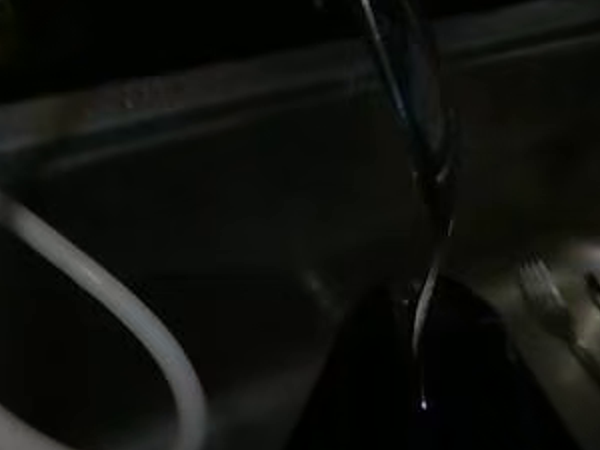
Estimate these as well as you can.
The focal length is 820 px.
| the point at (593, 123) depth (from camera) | 48.3 centimeters |
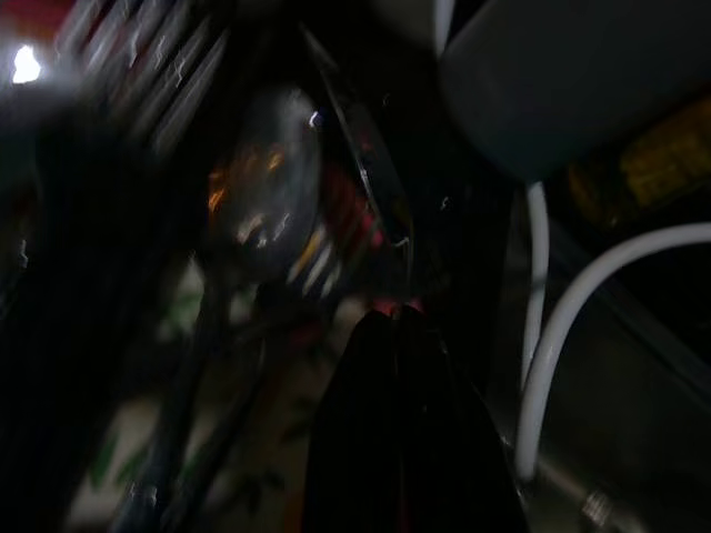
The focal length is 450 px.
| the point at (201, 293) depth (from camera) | 12.1 centimeters |
